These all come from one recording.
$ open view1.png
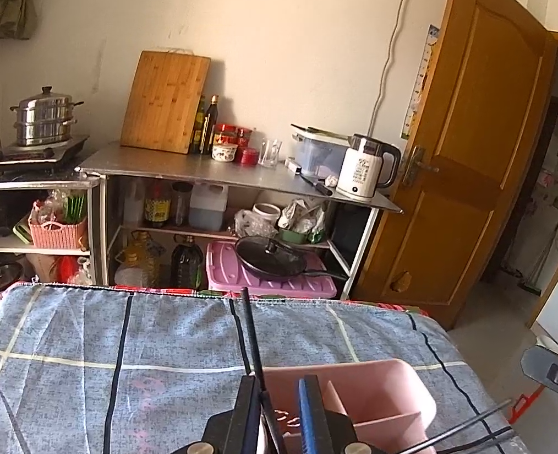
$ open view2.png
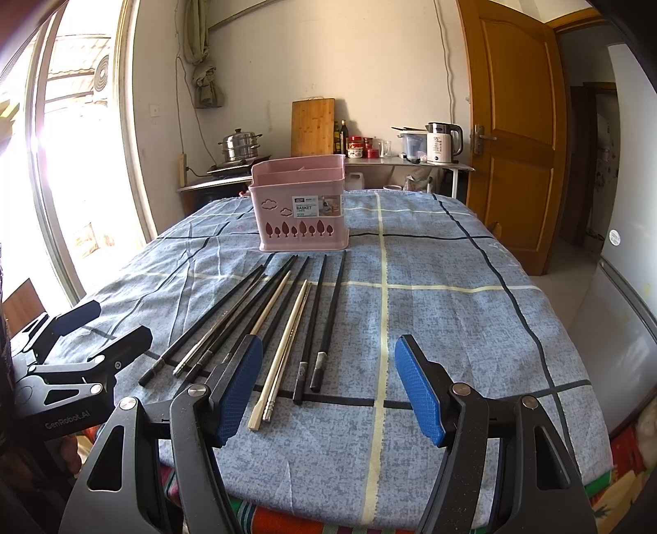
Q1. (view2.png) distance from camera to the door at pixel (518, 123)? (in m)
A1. 0.97 m or so.

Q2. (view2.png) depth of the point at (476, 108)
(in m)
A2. Around 1.01 m.

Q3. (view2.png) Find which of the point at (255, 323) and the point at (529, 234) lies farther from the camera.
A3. Looks like the point at (529, 234).

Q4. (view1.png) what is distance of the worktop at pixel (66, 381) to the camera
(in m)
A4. The camera is 0.30 m from the worktop at pixel (66, 381).

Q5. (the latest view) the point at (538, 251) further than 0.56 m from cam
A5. Yes.

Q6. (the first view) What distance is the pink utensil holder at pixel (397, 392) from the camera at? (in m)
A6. I'd say 0.26 m.

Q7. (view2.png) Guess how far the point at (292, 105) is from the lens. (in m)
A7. Roughly 1.48 m from the viewpoint.

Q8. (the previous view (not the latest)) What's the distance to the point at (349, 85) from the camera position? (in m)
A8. It's about 1.52 m away.

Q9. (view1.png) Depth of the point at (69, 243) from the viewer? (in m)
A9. 1.05 m, roughly.

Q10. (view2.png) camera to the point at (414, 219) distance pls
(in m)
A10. Estimated at 0.48 m.

